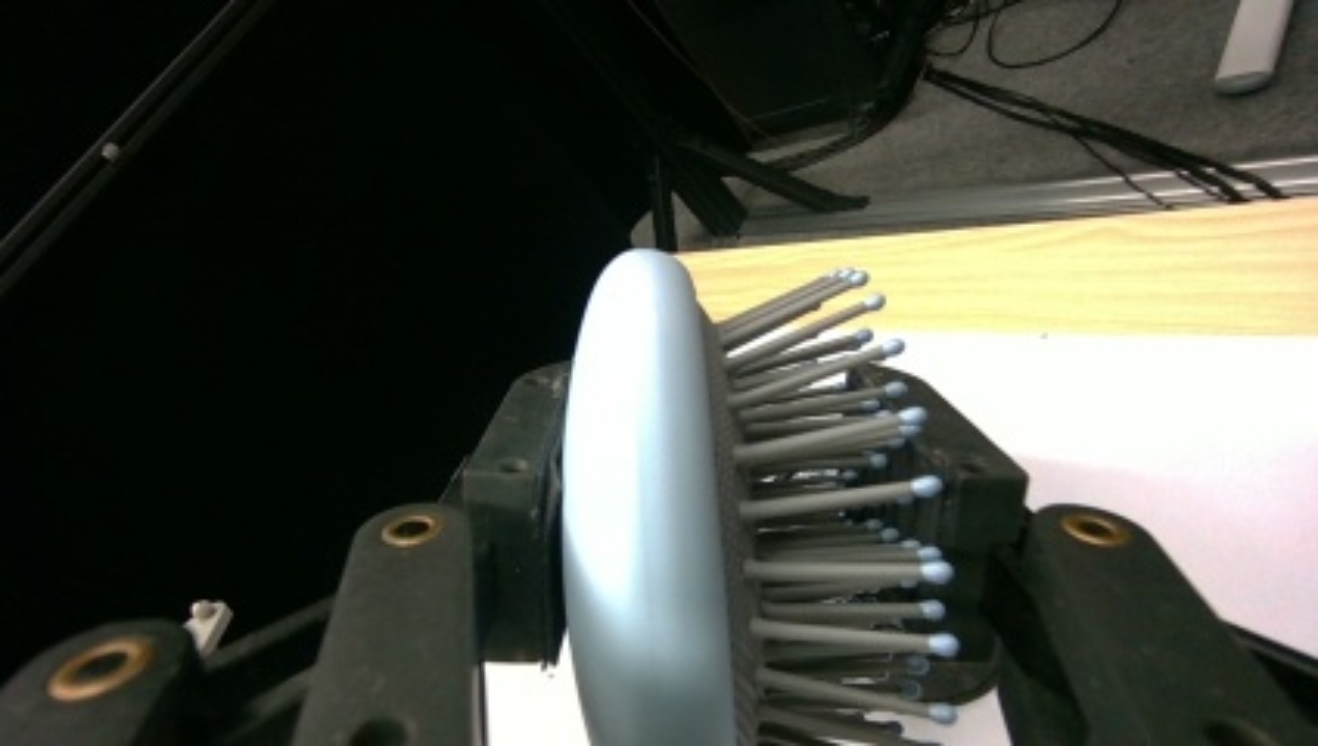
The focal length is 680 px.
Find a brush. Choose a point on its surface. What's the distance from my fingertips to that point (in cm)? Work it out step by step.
Where the fingertips would meet: at (711, 411), depth ≈ 11.2 cm
Brush: at (756, 613), depth ≈ 7.9 cm
Ahead = object depth - fingertip depth = 7.9 - 11.2 = -3.3 cm
Right of the fingertips ≈ 0.3 cm
Down from the fingertips ≈ 2.2 cm
Distance = √(ahead² + right² + down²) = √((-3.3)² + 0.3² + 2.2²) = 4.0 cm
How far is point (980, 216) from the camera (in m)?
1.282
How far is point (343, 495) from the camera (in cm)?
116.9
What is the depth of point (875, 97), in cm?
156.4
